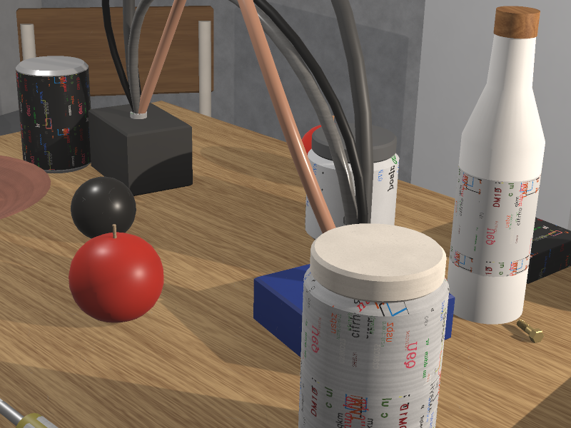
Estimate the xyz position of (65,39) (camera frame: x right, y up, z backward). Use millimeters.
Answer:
(-474, 376, -2054)

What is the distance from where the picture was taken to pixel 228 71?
12.595ft

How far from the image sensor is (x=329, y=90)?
65.6 cm

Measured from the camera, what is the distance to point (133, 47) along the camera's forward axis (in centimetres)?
92.1

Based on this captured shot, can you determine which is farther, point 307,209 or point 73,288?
point 307,209

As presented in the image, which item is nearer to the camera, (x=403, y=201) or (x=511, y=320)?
(x=511, y=320)

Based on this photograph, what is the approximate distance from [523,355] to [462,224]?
10.4 cm

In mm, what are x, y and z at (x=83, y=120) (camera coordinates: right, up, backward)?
(-211, 97, -996)

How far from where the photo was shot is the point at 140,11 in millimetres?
877

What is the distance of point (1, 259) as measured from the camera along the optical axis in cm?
80.5

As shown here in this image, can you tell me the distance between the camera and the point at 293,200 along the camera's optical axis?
37.29 inches

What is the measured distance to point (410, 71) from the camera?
11.178ft

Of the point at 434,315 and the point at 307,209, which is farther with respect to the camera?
the point at 307,209

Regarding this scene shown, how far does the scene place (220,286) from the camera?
0.769 metres

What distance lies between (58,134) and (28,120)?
3.5 centimetres

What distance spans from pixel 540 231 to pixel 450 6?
1307mm

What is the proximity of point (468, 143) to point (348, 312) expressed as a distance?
0.245 meters

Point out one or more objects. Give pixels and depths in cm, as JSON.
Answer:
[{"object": "bottle", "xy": [499, 180], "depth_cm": 67.8}, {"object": "ball", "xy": [103, 207], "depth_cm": 81.2}]
